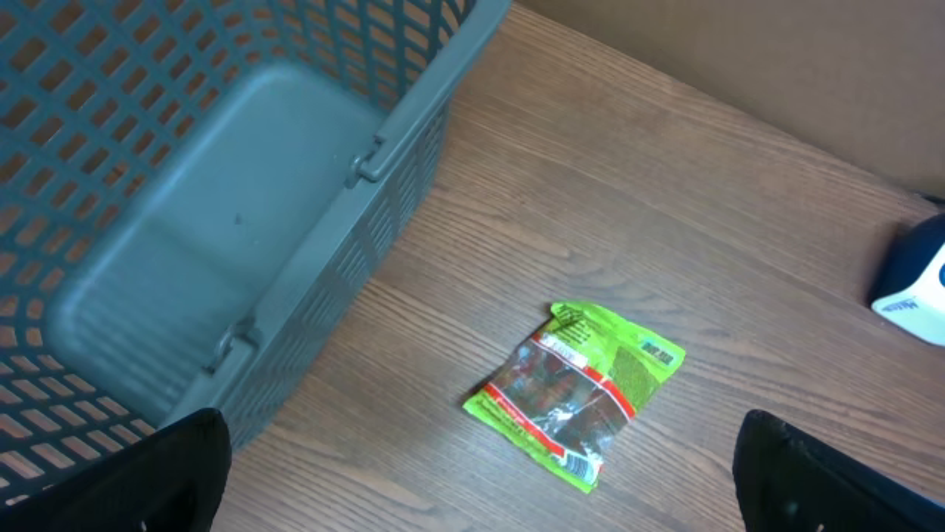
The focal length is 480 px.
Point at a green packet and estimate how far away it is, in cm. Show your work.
Location: (582, 376)
Edges: (526, 450), (619, 317)
Size in the image = √((619 − 526)² + (450 − 317)²) = 162 px
Actual size ≈ 15.6 cm
Distance = focal length × actual size / size in the image = 480 × 15.6 / 162 = 46.2 cm
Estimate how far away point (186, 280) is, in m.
0.471
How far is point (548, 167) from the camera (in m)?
0.533
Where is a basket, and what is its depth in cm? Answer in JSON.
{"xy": [225, 124], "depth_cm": 50.7}
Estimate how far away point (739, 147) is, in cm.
55.2
